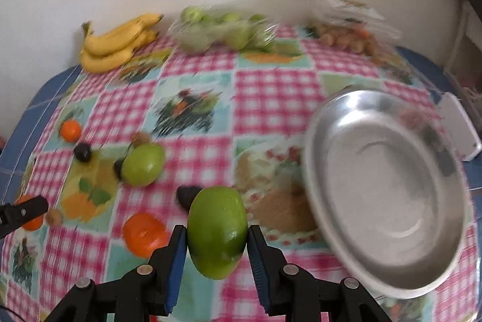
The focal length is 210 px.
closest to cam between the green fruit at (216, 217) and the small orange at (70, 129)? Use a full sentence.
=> Of the small orange at (70, 129) and the green fruit at (216, 217), the one nearer the lens is the green fruit.
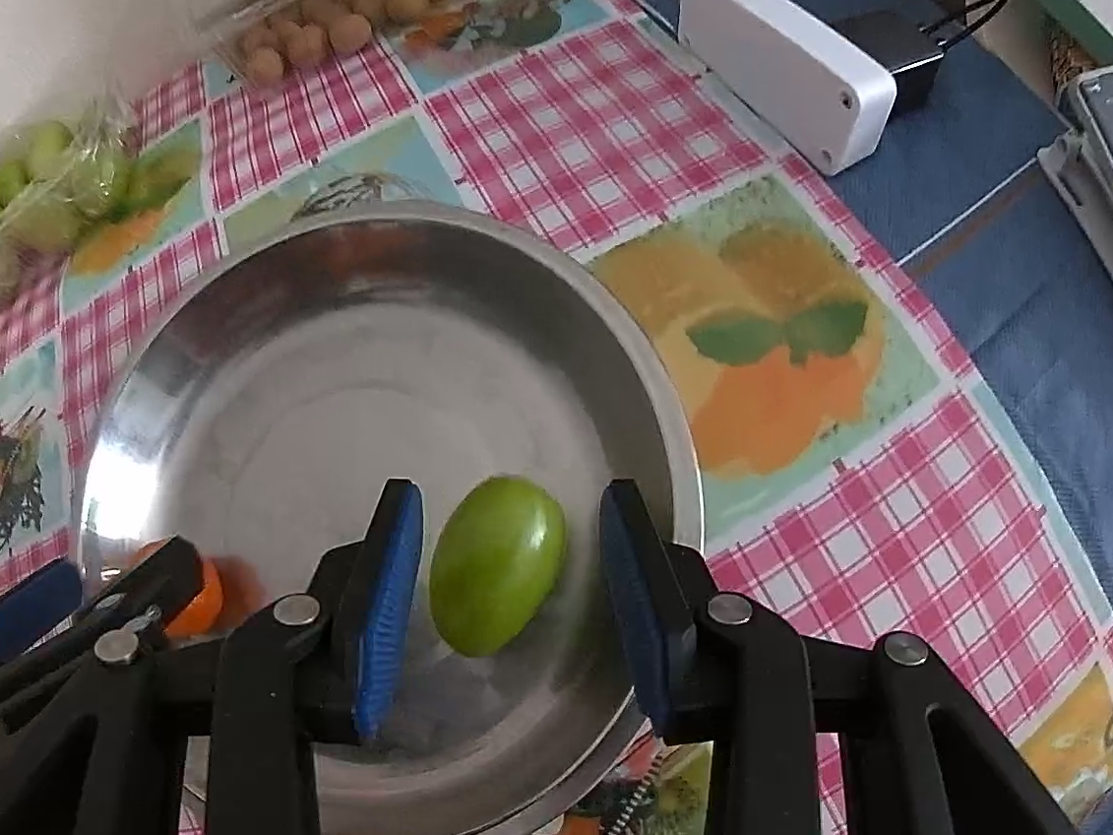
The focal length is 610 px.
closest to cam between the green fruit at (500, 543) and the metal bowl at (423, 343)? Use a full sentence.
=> Of the metal bowl at (423, 343) and the green fruit at (500, 543), the one nearer the lens is the green fruit.
